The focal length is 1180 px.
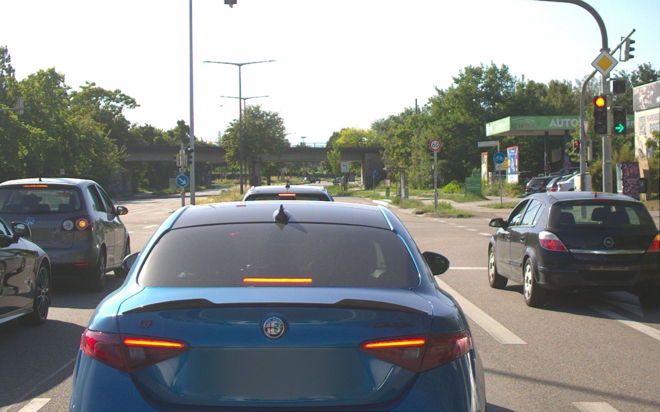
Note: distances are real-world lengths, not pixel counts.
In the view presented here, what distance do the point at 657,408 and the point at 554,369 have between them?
1.74 m

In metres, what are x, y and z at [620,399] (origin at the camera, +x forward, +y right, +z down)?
(8.49, 2.11, 1.41)

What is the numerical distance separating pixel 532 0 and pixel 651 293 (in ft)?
37.8

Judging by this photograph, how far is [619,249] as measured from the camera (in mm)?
14052

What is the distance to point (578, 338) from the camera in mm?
11859

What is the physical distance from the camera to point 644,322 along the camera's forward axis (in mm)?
13346

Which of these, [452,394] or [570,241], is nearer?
[452,394]

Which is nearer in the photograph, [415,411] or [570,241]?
[415,411]

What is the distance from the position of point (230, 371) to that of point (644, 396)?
5.01m

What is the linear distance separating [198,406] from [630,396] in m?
4.87

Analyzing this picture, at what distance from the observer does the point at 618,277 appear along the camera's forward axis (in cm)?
1393

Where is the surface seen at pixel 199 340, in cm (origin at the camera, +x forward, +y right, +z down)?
(457, -50, 53)

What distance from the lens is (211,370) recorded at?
442 cm

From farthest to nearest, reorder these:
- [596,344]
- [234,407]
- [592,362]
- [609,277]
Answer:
[609,277] → [596,344] → [592,362] → [234,407]

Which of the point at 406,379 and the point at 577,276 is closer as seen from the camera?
the point at 406,379

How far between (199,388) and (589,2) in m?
21.5

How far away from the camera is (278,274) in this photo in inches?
180

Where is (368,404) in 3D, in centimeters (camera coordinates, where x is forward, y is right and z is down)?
(464, 16, 79)

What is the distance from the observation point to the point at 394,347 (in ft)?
15.1

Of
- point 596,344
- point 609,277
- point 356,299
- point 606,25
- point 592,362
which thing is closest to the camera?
point 356,299

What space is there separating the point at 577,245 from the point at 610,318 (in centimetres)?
95

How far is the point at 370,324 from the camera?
15.1ft

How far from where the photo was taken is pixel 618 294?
14.0 meters
